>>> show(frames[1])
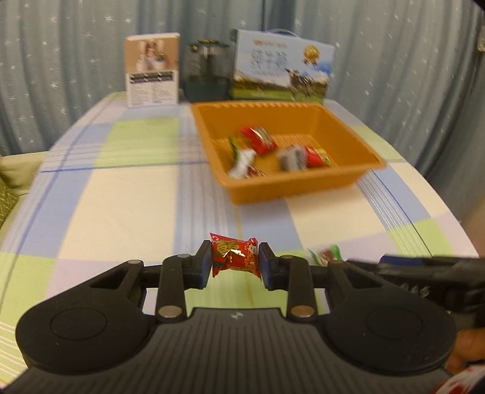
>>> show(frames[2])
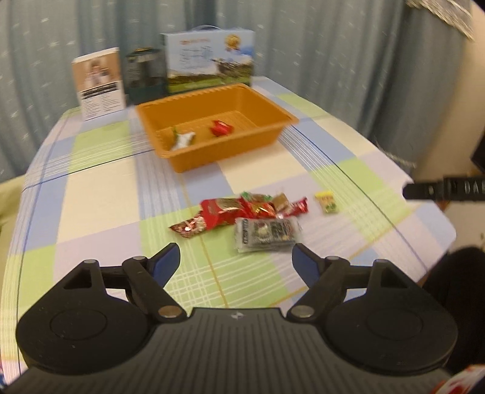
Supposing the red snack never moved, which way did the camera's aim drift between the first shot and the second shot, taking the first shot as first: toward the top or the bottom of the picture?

the top

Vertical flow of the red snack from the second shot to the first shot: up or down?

up

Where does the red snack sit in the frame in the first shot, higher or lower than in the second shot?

higher

